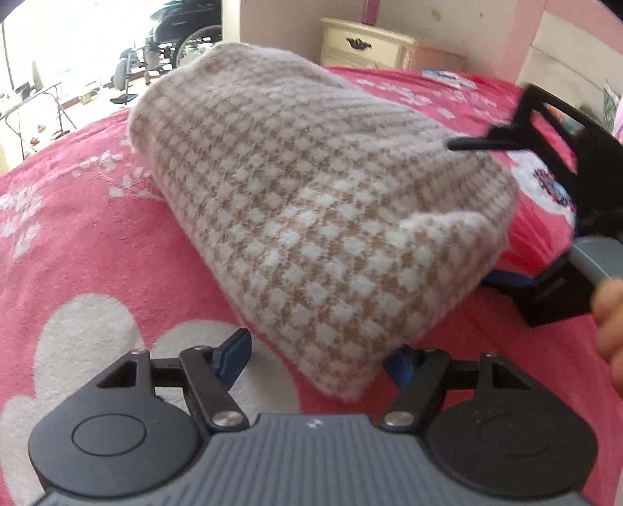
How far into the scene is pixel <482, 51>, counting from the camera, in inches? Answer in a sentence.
The z-distance from the camera to pixel <482, 51> is 30.4 inches.
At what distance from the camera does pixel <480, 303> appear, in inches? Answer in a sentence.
In this image, the depth of pixel <480, 303> is roughly 6.4 inches.
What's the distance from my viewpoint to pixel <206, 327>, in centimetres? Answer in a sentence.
The distance from the camera to pixel <206, 327> is 14.1 centimetres.
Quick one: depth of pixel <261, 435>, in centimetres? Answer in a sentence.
The distance between the lens and pixel <261, 435> is 5.4 centimetres.
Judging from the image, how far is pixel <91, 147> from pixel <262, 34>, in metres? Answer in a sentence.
Going straight from pixel <91, 147> to pixel <262, 34> covers 1.206 metres.
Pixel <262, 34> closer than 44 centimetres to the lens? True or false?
False.
